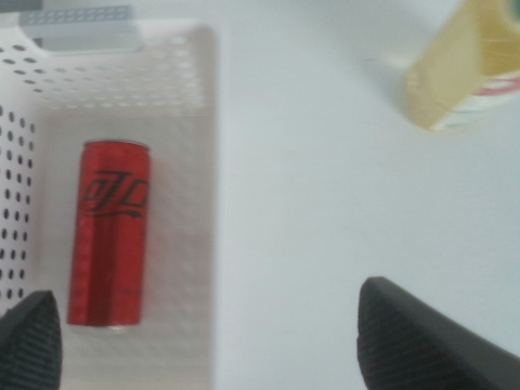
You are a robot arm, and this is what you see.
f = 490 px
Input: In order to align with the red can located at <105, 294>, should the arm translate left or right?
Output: left
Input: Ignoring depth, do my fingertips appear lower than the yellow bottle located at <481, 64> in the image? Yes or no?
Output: yes
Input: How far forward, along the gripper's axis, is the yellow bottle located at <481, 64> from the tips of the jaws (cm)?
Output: roughly 19.8 centimetres
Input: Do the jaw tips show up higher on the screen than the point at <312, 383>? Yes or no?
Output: yes
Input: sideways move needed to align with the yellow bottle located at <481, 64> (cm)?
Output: right: 16.3 centimetres
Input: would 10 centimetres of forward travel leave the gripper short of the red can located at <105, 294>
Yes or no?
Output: yes
